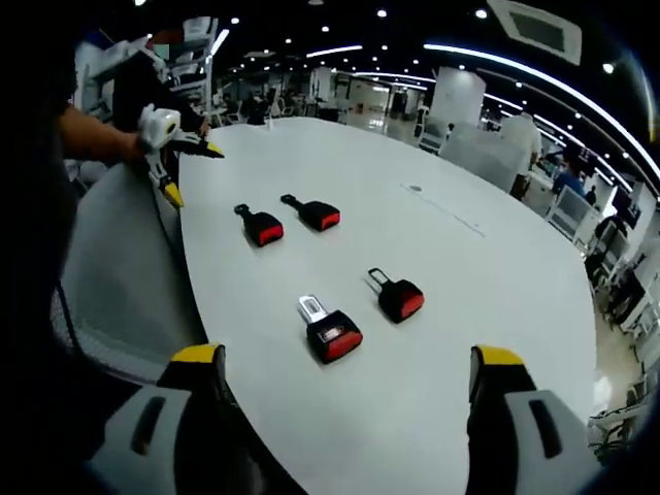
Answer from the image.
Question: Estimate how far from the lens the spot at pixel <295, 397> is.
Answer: about 7.2in

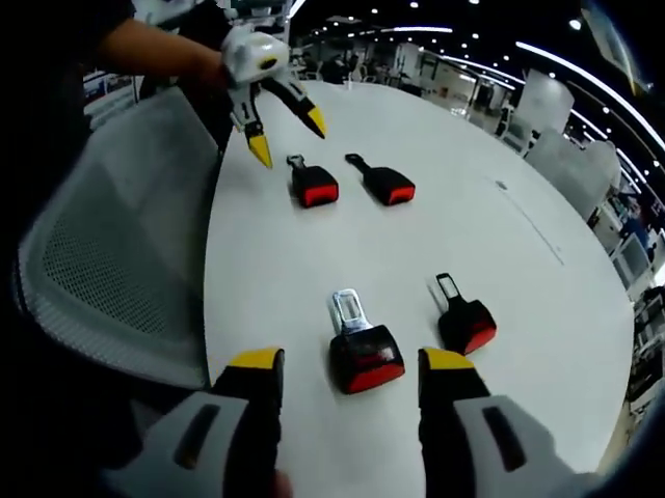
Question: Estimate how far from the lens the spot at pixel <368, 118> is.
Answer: about 22.8in

